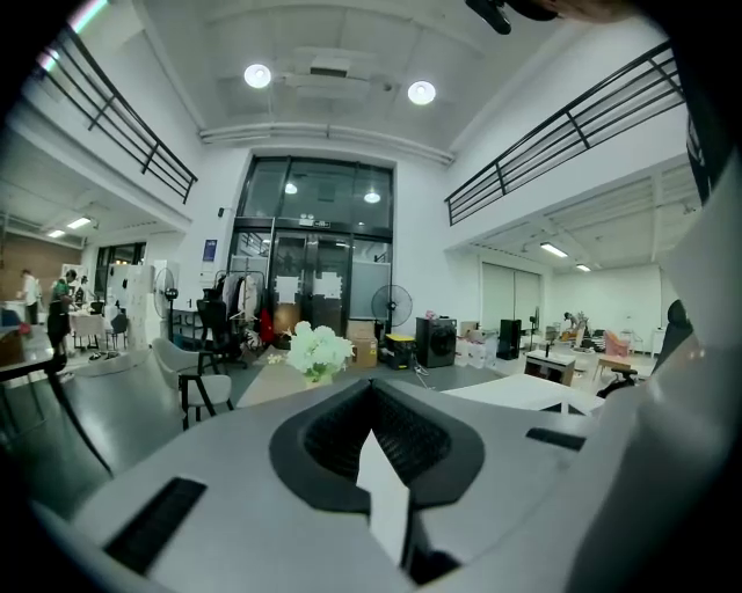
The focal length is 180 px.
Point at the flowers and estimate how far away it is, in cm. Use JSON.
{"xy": [319, 349], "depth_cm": 38.2}
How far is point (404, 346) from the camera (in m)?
2.80
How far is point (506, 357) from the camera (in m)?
3.92
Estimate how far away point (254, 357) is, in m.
2.81
